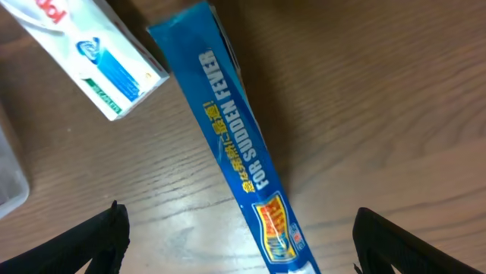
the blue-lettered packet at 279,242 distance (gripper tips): 3 cm.
